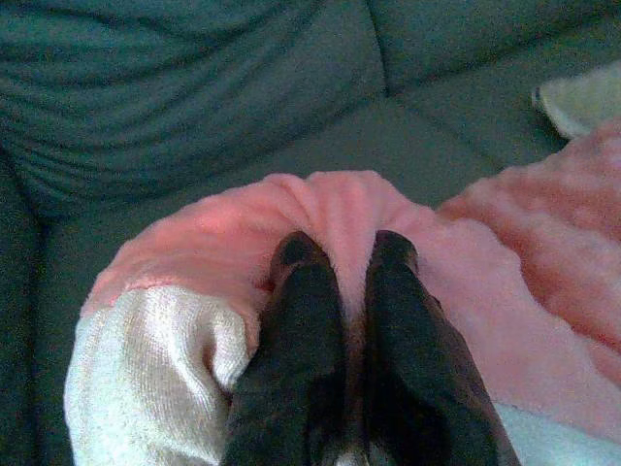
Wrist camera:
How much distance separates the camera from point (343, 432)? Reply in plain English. I'd estimate 0.067 metres.
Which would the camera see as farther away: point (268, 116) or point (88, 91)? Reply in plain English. Point (268, 116).
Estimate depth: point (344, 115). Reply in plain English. Estimated at 0.551 metres.
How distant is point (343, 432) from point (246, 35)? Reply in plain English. 0.466 metres
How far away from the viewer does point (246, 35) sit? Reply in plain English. About 0.446 metres.
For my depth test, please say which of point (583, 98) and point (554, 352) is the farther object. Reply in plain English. My answer is point (583, 98).
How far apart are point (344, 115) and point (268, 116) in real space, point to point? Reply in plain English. That's roughly 0.118 metres.
